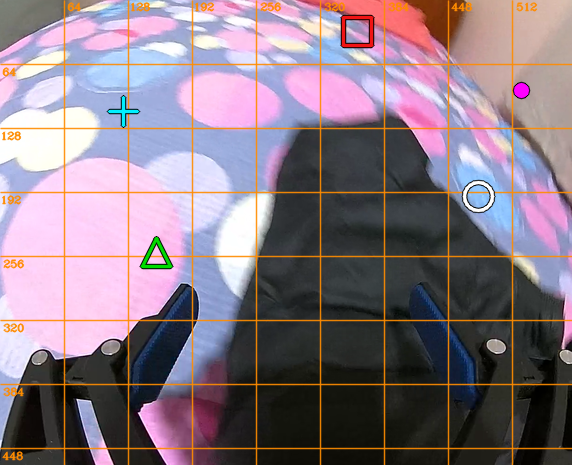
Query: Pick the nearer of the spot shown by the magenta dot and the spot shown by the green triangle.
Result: It looks like the spot shown by the green triangle is nearer.
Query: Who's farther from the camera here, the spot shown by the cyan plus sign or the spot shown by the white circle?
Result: Farther: the spot shown by the white circle
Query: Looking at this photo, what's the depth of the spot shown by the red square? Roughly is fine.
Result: The depth is 75 cm.
